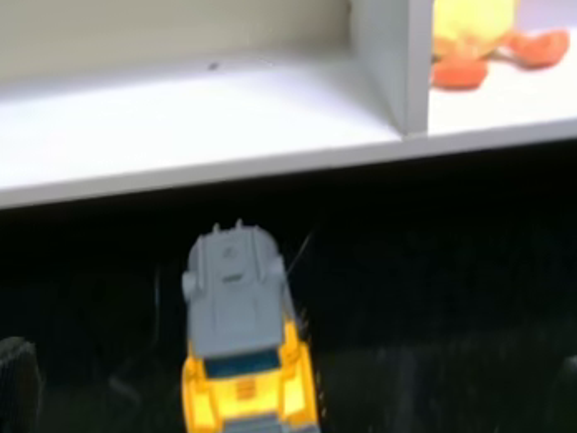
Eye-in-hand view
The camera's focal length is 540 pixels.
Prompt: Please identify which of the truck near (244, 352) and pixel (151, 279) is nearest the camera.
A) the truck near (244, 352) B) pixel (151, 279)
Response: A

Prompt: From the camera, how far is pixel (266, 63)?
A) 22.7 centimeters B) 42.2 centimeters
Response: B

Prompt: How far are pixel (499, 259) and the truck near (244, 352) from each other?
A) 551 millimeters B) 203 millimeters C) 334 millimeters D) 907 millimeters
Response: B

